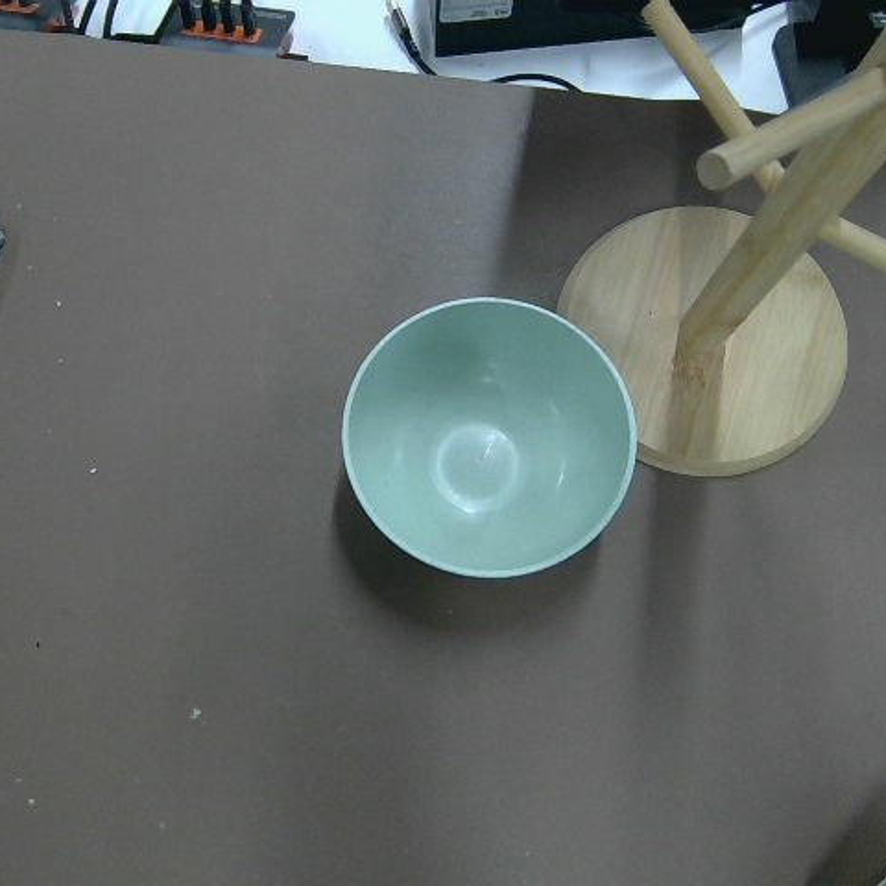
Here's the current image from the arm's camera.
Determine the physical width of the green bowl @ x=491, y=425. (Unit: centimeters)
13.5 cm
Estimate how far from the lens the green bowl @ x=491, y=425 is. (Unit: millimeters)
442 mm
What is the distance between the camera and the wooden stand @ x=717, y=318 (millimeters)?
406 mm
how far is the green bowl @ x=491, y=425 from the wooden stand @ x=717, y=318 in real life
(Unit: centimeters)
12.0 cm
